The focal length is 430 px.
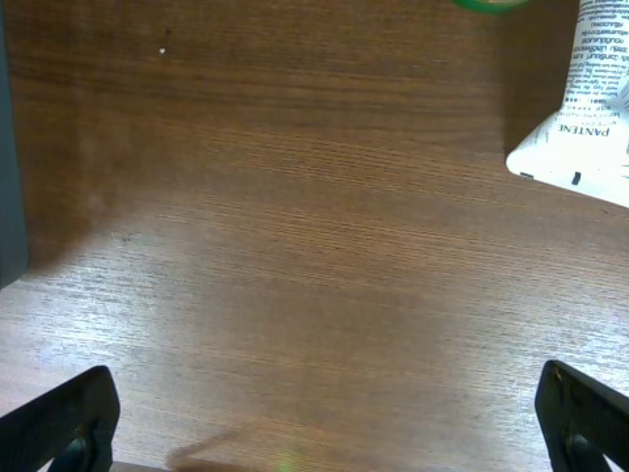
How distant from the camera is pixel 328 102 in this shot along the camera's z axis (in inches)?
9.88

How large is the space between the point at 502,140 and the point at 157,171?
0.703 ft

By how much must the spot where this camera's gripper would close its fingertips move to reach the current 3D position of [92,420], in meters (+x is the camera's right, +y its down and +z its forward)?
(-0.049, 0.005, -0.005)

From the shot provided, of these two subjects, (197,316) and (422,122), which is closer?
(422,122)

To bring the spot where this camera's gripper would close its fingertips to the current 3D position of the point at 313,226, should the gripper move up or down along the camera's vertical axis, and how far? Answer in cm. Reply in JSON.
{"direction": "up", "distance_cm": 4.0}

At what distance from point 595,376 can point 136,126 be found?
0.348 m

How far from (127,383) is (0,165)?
0.180 m

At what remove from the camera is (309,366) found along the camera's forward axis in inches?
12.25

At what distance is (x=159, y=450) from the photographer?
0.355m

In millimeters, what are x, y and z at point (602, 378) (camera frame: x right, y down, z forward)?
(199, 98, 284)

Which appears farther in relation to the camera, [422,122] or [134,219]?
[134,219]

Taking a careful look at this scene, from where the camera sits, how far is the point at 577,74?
0.187m

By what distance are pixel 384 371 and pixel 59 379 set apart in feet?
0.846

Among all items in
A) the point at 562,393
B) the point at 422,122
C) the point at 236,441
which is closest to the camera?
the point at 562,393

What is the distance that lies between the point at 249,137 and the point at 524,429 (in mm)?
284

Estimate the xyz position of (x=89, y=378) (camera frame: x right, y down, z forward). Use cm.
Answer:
(-4.7, 3.0, 9.0)

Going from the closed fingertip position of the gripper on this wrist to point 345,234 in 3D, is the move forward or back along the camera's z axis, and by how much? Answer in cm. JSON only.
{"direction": "forward", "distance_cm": 18.0}

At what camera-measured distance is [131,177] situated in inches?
11.10

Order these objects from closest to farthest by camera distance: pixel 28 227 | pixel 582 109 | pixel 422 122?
pixel 582 109 → pixel 422 122 → pixel 28 227

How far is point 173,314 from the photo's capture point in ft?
1.021

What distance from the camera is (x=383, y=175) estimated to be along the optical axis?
260 millimetres

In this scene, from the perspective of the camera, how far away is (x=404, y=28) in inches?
9.18

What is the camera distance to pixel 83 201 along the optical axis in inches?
11.50

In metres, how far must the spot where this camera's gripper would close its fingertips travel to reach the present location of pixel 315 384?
0.233

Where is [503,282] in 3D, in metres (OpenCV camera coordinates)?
(0.123, 0.030, 0.272)

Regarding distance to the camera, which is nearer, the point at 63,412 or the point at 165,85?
the point at 63,412
